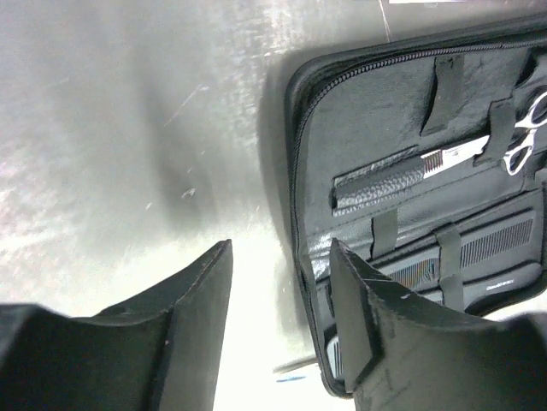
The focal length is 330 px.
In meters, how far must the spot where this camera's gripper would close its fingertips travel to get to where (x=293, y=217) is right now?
0.028

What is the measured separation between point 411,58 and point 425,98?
0.086ft

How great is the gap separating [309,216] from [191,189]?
6.3 cm

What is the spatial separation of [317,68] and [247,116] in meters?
0.035

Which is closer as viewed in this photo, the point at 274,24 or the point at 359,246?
the point at 274,24

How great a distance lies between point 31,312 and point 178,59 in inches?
4.29

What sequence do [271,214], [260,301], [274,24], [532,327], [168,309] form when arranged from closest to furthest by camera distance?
[532,327]
[168,309]
[274,24]
[271,214]
[260,301]

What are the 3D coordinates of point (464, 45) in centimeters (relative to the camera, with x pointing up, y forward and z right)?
(7.4, 15.4, 8.7)

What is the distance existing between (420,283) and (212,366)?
0.170 m

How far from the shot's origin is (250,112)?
143 millimetres

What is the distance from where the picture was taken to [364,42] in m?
0.149

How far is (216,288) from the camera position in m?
0.111

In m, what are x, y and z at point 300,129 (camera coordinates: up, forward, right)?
(0.033, 0.143, 0.010)

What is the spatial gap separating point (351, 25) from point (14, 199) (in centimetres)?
15.1

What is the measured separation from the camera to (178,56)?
12.2cm

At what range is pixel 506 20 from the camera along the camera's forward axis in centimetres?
16.8

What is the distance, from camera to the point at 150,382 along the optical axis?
0.206 feet

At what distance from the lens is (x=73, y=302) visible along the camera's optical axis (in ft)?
0.494

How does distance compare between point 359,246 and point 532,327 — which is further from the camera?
point 359,246

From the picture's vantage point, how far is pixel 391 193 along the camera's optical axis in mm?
192

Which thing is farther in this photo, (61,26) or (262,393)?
(262,393)

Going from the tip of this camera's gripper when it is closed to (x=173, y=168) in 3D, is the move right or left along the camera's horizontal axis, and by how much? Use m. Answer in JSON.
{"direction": "left", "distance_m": 0.045}

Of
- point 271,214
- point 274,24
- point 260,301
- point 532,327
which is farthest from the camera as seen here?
point 260,301

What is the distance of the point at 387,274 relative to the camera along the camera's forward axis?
212 millimetres

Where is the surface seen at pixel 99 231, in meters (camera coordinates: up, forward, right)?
(-0.011, 0.140, -0.075)

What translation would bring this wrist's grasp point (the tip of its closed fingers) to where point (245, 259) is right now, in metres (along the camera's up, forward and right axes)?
(-0.010, 0.031, -0.018)

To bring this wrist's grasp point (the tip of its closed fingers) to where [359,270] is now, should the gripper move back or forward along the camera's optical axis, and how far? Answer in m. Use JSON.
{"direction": "back", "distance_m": 0.043}
